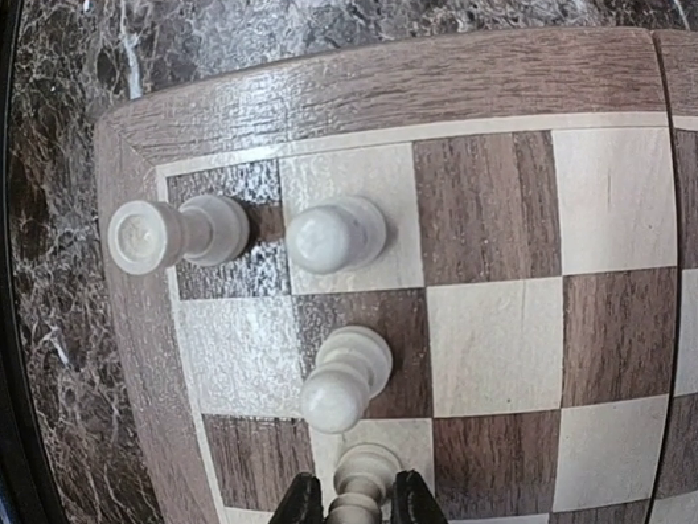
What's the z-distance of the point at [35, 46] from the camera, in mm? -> 137
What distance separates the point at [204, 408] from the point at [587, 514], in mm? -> 104
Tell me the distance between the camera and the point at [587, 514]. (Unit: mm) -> 93
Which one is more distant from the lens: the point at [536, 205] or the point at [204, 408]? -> point at [204, 408]
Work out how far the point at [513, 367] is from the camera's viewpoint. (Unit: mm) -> 93
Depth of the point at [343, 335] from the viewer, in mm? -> 93
